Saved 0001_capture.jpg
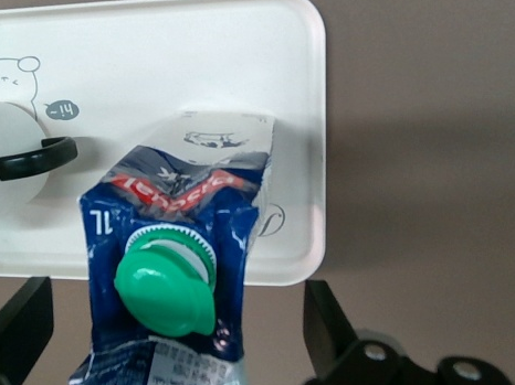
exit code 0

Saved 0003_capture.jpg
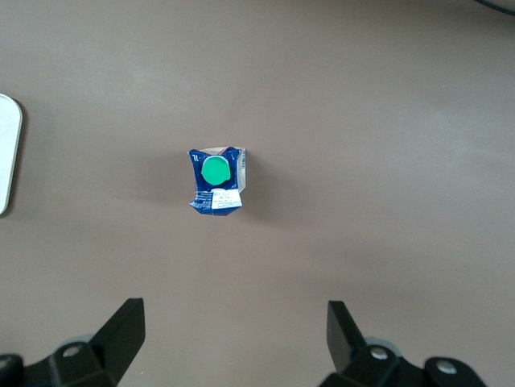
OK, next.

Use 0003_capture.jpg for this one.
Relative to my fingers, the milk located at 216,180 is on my left.
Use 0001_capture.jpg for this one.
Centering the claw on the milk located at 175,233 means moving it 0.1 centimeters to the left and 3.0 centimeters up.
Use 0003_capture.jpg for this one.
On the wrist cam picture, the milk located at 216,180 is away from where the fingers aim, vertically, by 5.2 centimeters up.
